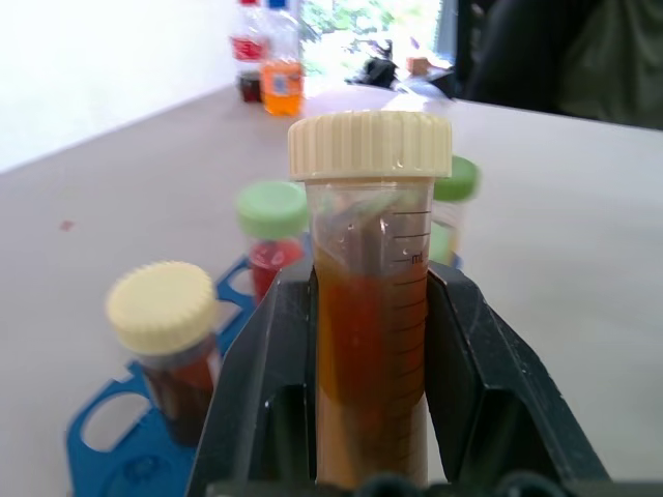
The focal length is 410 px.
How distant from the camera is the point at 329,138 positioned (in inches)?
2.88

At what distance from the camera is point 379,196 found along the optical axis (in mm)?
76

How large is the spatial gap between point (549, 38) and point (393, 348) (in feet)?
3.15

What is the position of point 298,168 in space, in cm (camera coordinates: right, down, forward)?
(-0.6, -1.6, 8.0)

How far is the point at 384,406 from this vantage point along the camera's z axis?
8.4 centimetres

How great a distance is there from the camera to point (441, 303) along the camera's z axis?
78 millimetres

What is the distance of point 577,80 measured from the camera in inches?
32.80

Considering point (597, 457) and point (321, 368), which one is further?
point (321, 368)

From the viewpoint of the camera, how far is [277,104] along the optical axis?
2.092 ft

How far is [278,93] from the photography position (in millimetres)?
628

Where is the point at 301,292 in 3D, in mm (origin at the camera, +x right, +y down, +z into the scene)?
(-5, 8, 78)

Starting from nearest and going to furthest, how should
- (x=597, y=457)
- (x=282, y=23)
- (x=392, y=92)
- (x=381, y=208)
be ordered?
(x=597, y=457), (x=381, y=208), (x=282, y=23), (x=392, y=92)

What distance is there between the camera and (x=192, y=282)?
0.488 ft

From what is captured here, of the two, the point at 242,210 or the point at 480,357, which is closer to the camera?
the point at 480,357

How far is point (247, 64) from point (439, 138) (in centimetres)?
67.9

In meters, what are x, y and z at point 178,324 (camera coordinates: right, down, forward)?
(-0.052, 0.026, 0.141)

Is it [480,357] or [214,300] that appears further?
[214,300]

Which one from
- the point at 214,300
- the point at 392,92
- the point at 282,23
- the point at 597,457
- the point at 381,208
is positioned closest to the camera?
the point at 597,457

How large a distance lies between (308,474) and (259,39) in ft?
2.17

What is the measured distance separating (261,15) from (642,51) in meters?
0.73

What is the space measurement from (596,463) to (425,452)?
4.7 centimetres

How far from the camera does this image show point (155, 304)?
14.1cm
